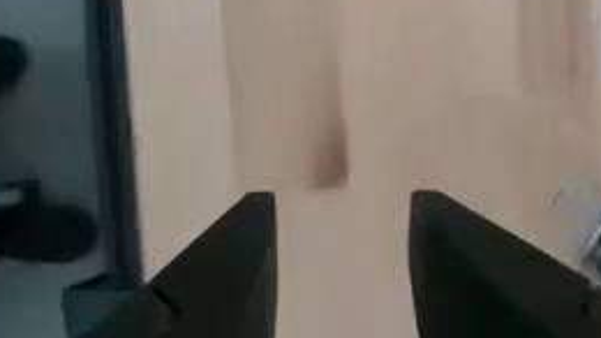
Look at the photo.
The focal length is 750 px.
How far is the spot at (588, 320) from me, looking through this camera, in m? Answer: 0.068m.
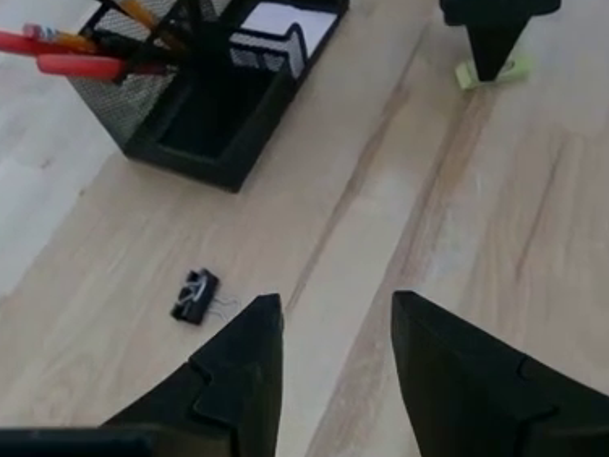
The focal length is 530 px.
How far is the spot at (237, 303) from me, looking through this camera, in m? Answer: 0.330m.
